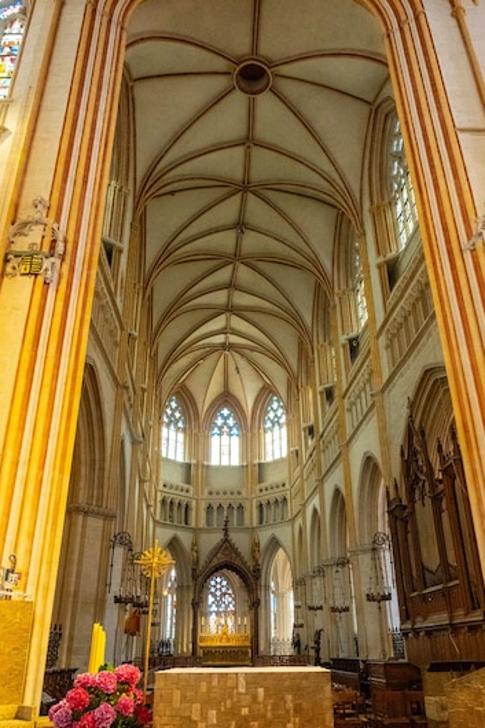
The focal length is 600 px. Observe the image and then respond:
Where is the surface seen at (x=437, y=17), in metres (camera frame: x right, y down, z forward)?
(3.88, -6.90, 11.85)

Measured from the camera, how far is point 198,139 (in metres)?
18.1

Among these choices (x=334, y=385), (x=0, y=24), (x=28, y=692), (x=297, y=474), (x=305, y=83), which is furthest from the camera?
(x=297, y=474)

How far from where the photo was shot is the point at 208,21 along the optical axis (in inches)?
584

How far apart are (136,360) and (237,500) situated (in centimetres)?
1605

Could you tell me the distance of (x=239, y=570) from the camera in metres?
29.6

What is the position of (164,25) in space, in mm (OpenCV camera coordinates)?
(-1888, -8173, 14449)

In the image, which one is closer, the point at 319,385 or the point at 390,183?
the point at 390,183

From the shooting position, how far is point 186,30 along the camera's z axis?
14826 mm

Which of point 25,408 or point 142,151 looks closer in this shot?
point 25,408

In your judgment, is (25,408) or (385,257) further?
(385,257)

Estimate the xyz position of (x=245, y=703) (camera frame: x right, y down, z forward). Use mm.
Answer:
(19, 2359, 4135)

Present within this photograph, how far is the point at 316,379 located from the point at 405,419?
10.5 metres

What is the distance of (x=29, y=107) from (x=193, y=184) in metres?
9.82

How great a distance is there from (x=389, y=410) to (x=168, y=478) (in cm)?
1997

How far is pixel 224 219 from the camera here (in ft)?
72.1

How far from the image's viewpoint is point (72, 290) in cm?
909

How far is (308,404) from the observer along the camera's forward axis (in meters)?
28.1

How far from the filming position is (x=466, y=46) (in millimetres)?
11403

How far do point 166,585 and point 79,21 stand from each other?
88.7 feet

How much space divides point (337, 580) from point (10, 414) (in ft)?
54.9

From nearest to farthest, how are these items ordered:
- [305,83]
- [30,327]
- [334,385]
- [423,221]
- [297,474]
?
[30,327]
[423,221]
[305,83]
[334,385]
[297,474]

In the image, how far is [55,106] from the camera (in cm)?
1038
